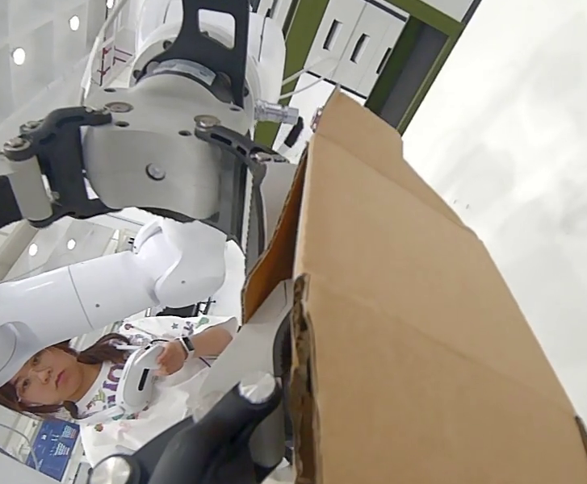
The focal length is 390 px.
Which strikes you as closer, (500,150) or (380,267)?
(380,267)

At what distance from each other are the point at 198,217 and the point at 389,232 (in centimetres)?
11.1

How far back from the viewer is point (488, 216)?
0.339 meters

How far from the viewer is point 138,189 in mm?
177

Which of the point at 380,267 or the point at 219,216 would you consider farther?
the point at 219,216

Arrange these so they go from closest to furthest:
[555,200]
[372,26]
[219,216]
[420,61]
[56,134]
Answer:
[56,134], [219,216], [555,200], [420,61], [372,26]

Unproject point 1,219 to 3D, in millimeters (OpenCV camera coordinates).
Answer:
(-109, -9, 148)

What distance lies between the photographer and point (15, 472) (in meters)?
0.358

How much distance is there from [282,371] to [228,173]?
102mm

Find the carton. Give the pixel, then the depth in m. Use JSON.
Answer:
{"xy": [440, 394], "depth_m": 0.066}

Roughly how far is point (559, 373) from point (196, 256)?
40.3 centimetres

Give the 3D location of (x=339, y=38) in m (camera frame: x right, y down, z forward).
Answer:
(0.172, -0.766, 1.476)

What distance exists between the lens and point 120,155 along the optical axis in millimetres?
167

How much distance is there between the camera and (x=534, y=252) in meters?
0.279

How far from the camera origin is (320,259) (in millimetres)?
74

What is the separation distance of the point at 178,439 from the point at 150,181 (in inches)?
5.09

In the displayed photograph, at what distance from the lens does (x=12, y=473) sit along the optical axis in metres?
0.354

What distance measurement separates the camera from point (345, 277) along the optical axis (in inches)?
2.91
